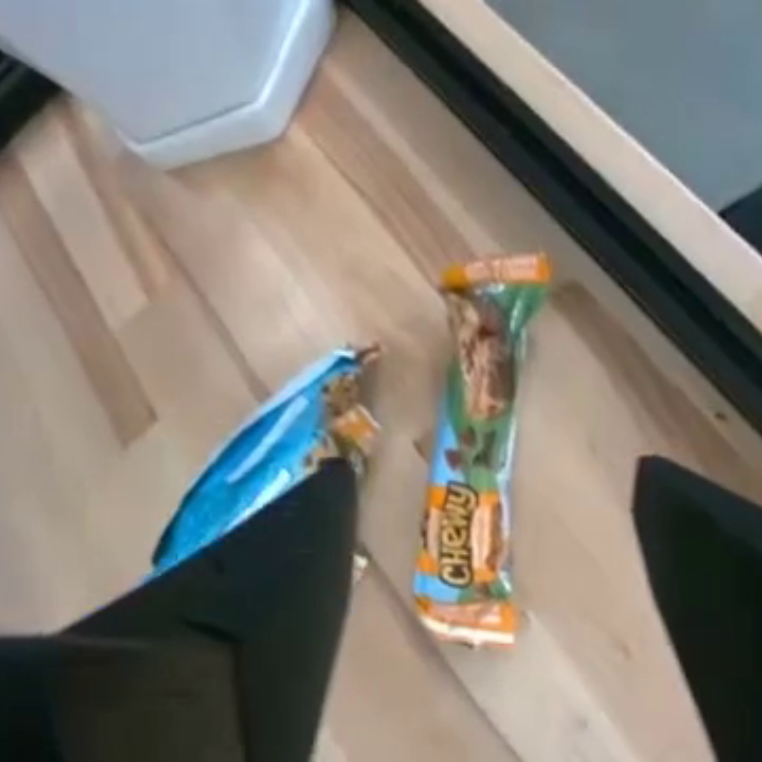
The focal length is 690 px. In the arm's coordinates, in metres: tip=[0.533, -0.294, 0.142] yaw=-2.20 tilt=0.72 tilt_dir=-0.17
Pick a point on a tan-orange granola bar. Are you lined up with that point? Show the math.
Tan-orange granola bar: pixel (481, 443)
Where the gripper would land, going straight down: (626, 533)
Offset right in the picture ≈ -0.042 m
Offset up in the picture ≈ 0.029 m
Picture right, in the arm's axes = (cos(yaw), sin(yaw)) = (cos(-2.20), sin(-2.20)) = (-0.589, -0.808)
Picture up, in the arm's axes = (-sin(yaw), cos(yaw)) = (0.808, -0.589)
Move = offset right × picture right + offset up × picture up = -0.042 × (-0.589, -0.808) + 0.029 × (0.808, -0.589) = (0.048, 0.017) m
New position = tip + move = (0.533, -0.294) + (0.048, 0.017) = (0.581, -0.277) m
Length of the move = √(0.048² + 0.017²) = 0.051 m
Lined up (within 0.02 m)? 0.051 ≥ 0.02, so no
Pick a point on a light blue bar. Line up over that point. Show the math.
Light blue bar: pixel (263, 460)
Where the gripper would land, going straight down: (626, 533)
Offset right in the picture ≈ -0.122 m
Offset up in the picture ≈ 0.026 m
Picture right, in the arm's axes = (cos(yaw), sin(yaw)) = (cos(-2.20), sin(-2.20)) = (-0.589, -0.808)
Picture up, in the arm's axes = (-sin(yaw), cos(yaw)) = (0.808, -0.589)
Move = offset right × picture right + offset up × picture up = -0.122 × (-0.589, -0.808) + 0.026 × (0.808, -0.589) = (0.093, 0.083) m
New position = tip + move = (0.533, -0.294) + (0.093, 0.083) = (0.626, -0.211) m
Length of the move = √(0.093² + 0.083²) = 0.125 m
Lined up before the move (within 0.02 m)? 0.125 ≥ 0.02, so no
